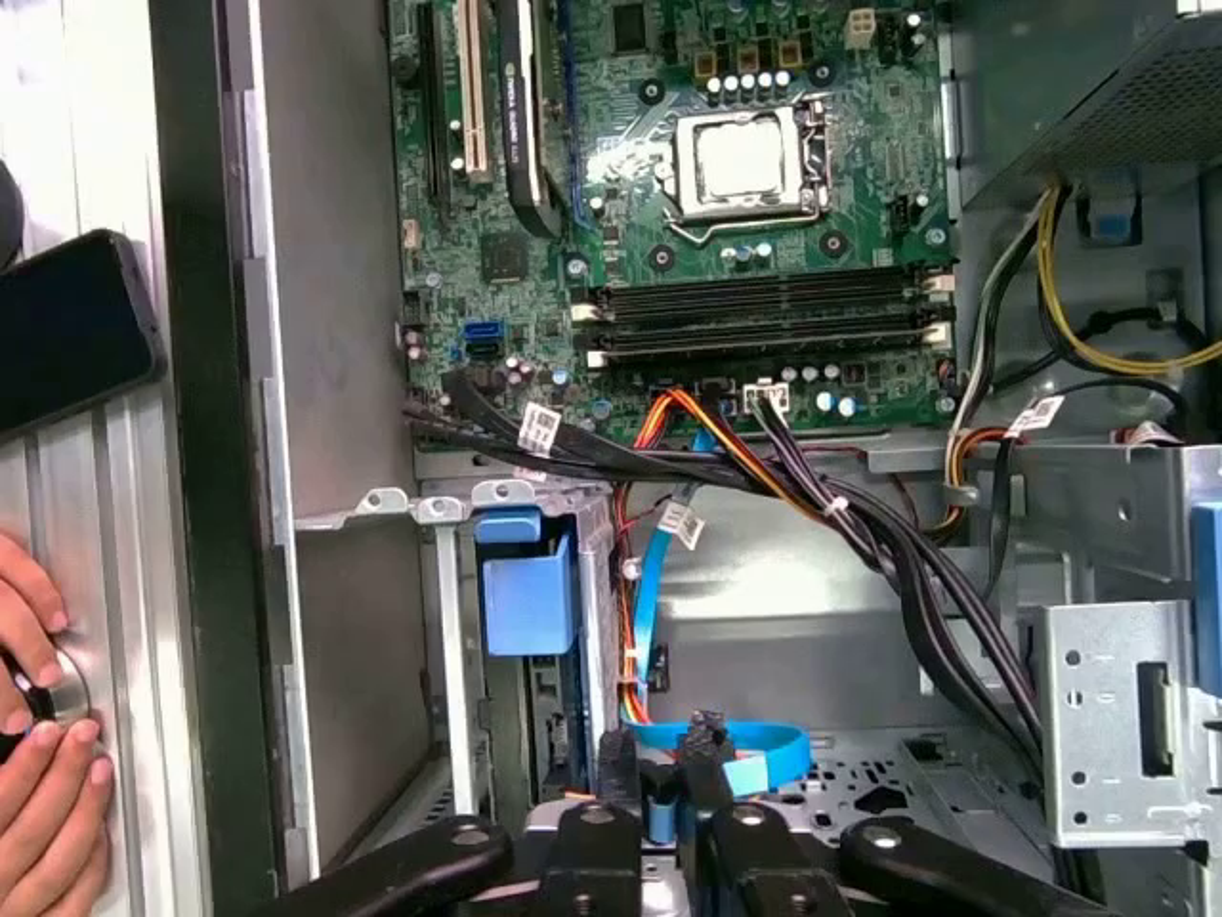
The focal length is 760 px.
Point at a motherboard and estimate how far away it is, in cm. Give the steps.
Pixel: (659, 195)
Opposite edges: (401, 222), (947, 213)
Apparent size = sqrt((947 - 401)**2 + (222 - 213)**2) = 546 px
Physical size ~ 24.1 cm
Distance = focal length * physical size / apparent size = 760 * 24.1 / 546 = 33.5 cm
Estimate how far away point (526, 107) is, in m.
0.271
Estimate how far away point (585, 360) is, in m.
0.340
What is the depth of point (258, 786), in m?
0.195
